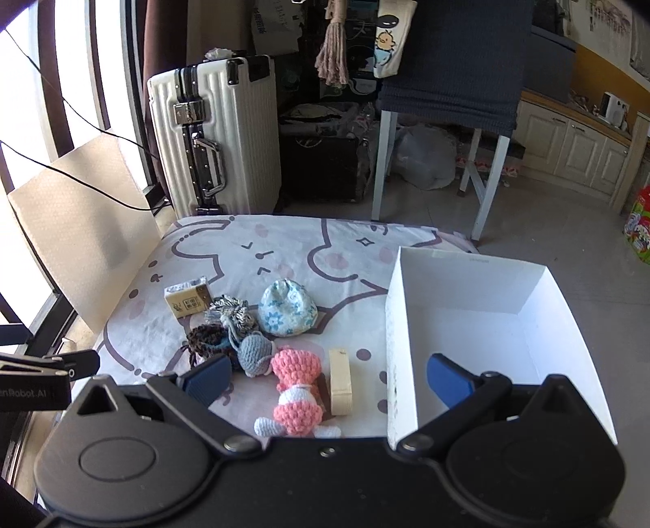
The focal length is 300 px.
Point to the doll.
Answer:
(297, 390)

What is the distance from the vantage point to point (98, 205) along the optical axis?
455 mm

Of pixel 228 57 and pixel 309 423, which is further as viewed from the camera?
pixel 228 57

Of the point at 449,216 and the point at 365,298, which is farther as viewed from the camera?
the point at 449,216

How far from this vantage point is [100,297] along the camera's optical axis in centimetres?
46.8

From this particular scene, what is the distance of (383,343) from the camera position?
43.9cm

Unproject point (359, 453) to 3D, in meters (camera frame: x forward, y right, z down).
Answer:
(0.053, 0.006, 0.035)

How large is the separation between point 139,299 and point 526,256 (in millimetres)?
1122

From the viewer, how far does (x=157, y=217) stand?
0.821 metres

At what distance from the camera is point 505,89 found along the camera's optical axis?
553 millimetres

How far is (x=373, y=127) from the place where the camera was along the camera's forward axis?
1.033 meters

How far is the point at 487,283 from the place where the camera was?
0.444m

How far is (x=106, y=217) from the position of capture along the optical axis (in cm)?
48.1

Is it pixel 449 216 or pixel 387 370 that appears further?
pixel 449 216

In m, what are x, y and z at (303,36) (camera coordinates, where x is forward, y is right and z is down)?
(1.056, -0.131, -1.135)

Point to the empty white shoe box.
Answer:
[488, 325]

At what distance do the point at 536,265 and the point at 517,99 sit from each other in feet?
1.603

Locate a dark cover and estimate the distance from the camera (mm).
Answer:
[451,81], 587 mm

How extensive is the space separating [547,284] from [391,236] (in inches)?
13.25

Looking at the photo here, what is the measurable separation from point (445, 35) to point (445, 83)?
130 mm
